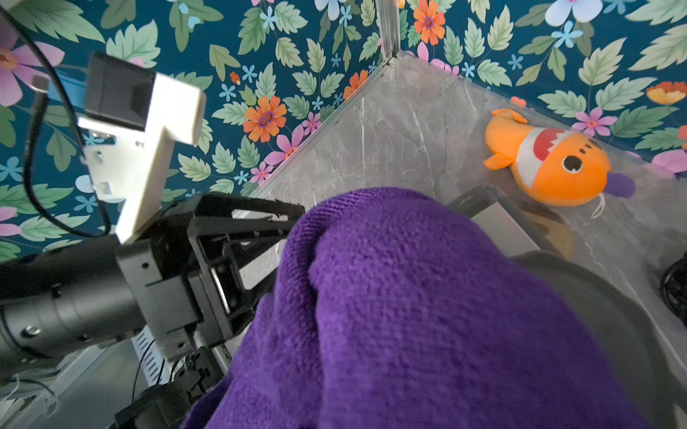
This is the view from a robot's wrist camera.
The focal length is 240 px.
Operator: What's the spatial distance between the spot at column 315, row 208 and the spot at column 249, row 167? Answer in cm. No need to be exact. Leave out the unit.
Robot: 56
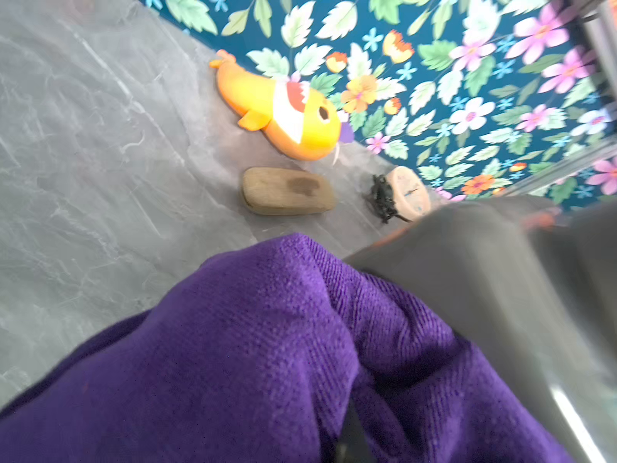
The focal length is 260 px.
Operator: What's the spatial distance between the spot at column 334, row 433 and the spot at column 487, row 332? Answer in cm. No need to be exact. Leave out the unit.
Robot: 6
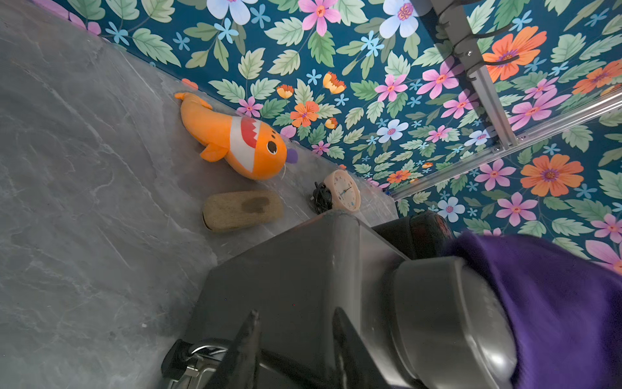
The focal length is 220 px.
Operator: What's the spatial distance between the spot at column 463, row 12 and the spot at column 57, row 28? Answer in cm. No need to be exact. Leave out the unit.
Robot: 63
